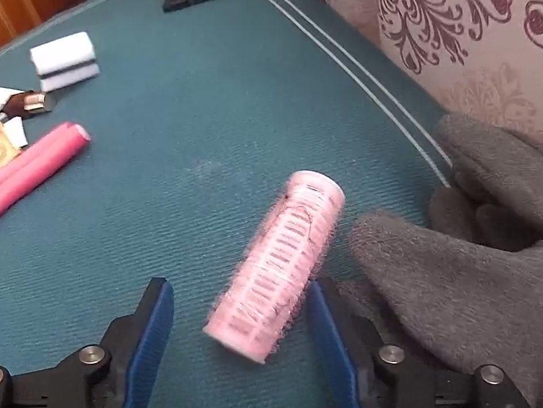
Suppose the picture is shown in a mirror. Does the grey glove at pixel (531, 301) then appear on the right?
no
Suppose a leash fixed at the camera lets a toy go as far as the pink hair roller at pixel (277, 261) at most. Could the toy get to the grey glove at pixel (531, 301)?
yes
Seen from the camera, in which direction would pushing the grey glove at pixel (531, 301) sideways never bring it nearer to the pink hair roller at pixel (277, 261): left or right?
right
